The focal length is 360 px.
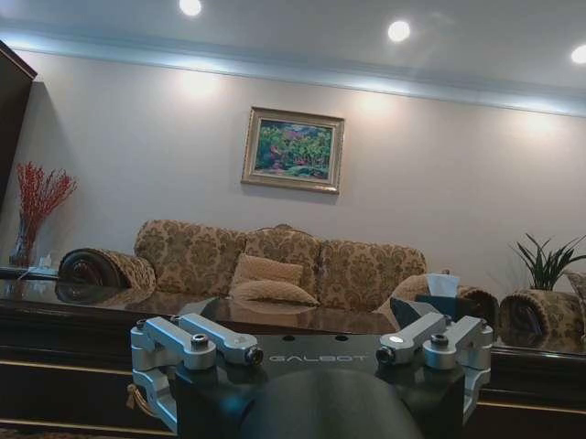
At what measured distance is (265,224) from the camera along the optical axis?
287.3 centimetres

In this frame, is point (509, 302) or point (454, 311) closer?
point (454, 311)

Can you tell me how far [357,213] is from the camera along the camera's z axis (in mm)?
2932

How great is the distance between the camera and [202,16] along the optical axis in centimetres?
276.0

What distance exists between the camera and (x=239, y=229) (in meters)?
2.85

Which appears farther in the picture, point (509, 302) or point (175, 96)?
point (175, 96)

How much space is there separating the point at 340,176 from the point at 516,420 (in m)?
2.45

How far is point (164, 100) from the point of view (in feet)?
9.87

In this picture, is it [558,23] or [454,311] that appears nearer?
[454,311]

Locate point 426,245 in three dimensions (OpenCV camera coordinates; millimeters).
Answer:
(1108, 172, 2918)

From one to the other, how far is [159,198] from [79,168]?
0.70m

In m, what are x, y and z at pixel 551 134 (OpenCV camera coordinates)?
(2.328, -0.800, 3.166)

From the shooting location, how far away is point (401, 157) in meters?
3.04

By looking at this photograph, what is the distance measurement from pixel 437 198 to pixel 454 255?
0.49 m

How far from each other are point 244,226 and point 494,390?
2.36 meters

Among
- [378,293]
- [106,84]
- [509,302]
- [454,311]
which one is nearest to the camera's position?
[454,311]

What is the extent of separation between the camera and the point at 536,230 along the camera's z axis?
9.858 feet

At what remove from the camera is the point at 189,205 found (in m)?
2.86

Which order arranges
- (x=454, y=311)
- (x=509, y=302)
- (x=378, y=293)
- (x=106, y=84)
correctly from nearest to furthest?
(x=454, y=311), (x=509, y=302), (x=378, y=293), (x=106, y=84)

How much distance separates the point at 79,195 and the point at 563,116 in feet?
13.81

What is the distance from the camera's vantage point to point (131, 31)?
2.99m

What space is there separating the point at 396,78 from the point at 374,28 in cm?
57.1

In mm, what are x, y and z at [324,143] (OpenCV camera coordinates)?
(291, -678, 3000)
